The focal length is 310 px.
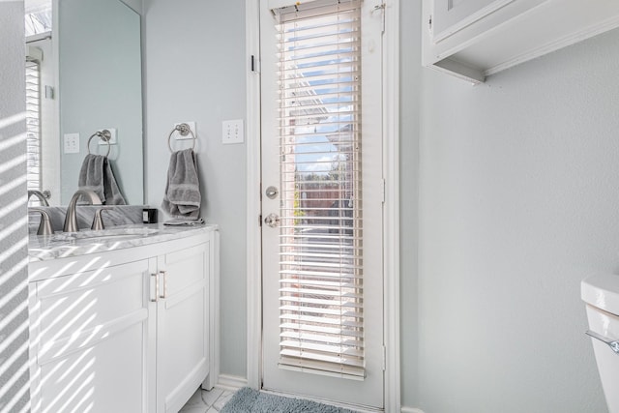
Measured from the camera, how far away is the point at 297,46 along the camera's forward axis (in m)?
1.54

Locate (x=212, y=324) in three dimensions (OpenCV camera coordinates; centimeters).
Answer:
(-51, 62, 165)

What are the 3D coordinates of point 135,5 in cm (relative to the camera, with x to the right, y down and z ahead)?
(-99, -115, 178)

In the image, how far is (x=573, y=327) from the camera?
0.84m

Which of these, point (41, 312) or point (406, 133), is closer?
point (41, 312)

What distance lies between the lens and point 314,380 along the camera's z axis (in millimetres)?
1568

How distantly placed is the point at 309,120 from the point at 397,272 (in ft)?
2.73

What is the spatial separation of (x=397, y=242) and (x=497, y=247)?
0.45 meters

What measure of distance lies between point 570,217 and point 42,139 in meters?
1.90

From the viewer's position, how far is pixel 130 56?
1.74 m

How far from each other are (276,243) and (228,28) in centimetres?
117

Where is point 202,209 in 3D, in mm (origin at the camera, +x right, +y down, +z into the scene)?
(-592, 16, 1729)

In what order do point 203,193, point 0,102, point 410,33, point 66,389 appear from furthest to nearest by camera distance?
point 203,193 > point 410,33 > point 66,389 > point 0,102

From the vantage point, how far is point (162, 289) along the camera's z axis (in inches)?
48.9

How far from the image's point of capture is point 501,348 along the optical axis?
1021 millimetres

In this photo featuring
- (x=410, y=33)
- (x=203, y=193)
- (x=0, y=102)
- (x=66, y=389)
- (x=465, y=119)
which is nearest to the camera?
(x=0, y=102)

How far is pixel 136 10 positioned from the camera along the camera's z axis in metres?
1.79

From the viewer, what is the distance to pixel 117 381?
3.48 feet

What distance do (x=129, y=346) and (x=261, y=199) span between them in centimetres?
84

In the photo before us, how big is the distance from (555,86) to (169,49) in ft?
5.97

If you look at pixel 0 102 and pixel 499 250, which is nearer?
pixel 0 102

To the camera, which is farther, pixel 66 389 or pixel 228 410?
pixel 228 410

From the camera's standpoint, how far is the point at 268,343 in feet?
5.35
